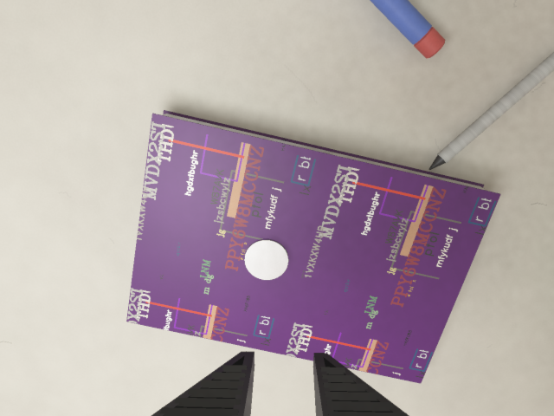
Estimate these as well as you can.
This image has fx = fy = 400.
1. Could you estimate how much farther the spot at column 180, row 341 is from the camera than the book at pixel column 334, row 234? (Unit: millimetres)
approx. 50 millimetres
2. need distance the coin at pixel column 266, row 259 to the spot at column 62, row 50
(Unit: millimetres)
approx. 160 millimetres
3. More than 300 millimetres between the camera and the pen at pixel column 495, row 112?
no
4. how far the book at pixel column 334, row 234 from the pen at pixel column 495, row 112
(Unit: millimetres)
approx. 108 millimetres
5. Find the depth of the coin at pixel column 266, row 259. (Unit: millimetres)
approx. 231 millimetres
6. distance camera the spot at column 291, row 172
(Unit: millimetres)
approx. 216 millimetres
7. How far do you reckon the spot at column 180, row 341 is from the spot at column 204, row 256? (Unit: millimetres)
approx. 81 millimetres
